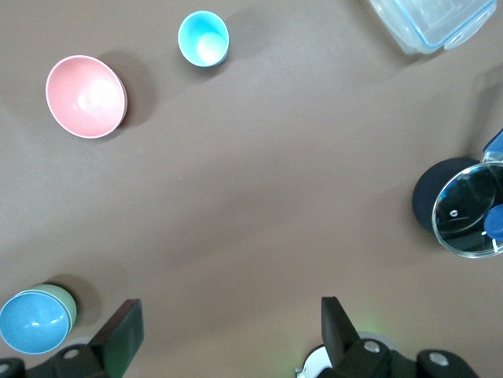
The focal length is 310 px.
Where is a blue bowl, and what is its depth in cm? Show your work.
Position in the image: (34, 319)
Edge pixels: (34, 292), (34, 353)
Apparent span = 353 - 292 = 61 px
Actual span ≈ 13.1 cm
Depth = focal length · actual span / apparent span = 310 · 13.1 / 61 = 66.6 cm
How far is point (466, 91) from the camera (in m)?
0.534
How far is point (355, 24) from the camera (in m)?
0.514
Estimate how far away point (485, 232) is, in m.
0.513
